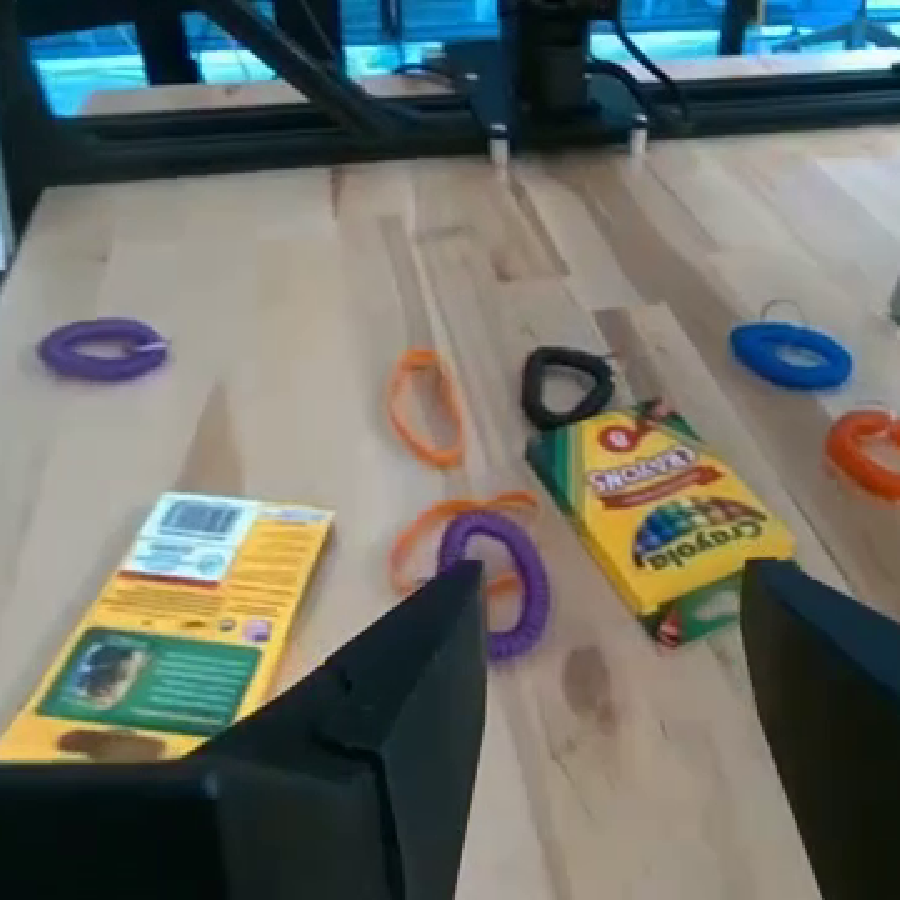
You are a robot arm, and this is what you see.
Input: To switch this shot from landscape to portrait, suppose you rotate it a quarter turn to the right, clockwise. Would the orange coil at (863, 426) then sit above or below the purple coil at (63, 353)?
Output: below
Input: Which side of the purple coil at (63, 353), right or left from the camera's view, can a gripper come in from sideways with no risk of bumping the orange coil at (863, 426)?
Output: left
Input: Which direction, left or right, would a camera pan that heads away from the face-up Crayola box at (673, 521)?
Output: left
